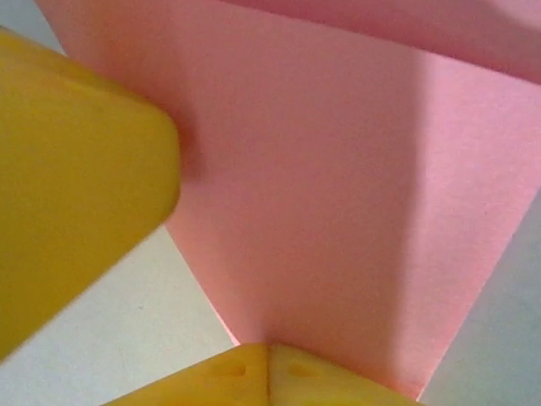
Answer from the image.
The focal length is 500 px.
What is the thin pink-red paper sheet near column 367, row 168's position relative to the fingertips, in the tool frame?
Right by 13 millimetres / up by 44 millimetres / back by 6 millimetres
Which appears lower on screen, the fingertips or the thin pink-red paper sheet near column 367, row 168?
The fingertips
